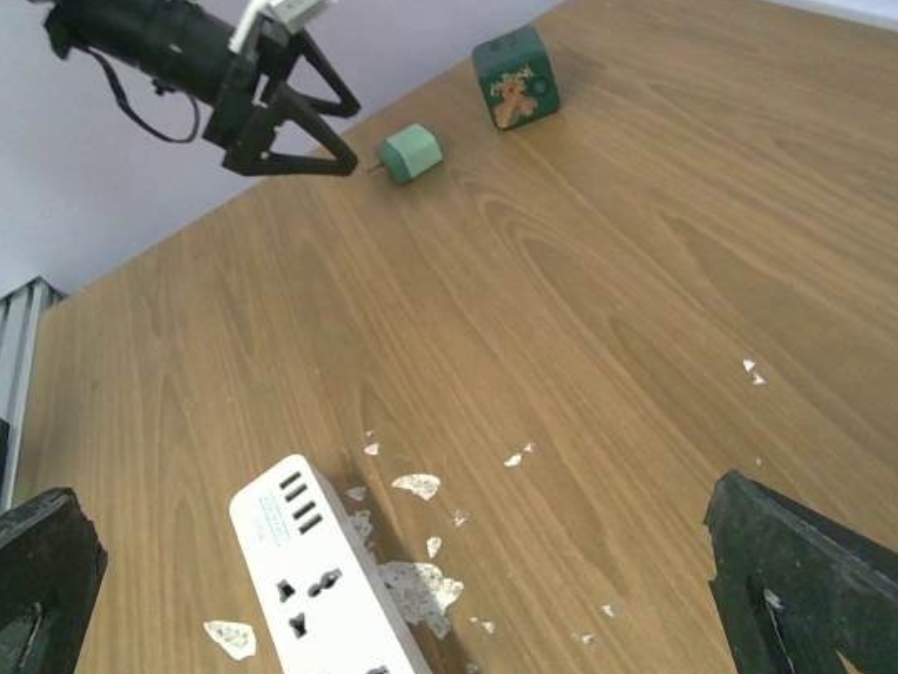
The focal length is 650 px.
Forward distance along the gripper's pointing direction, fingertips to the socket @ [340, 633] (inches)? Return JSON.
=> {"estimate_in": 4.3}
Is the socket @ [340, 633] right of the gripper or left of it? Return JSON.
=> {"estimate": "left"}
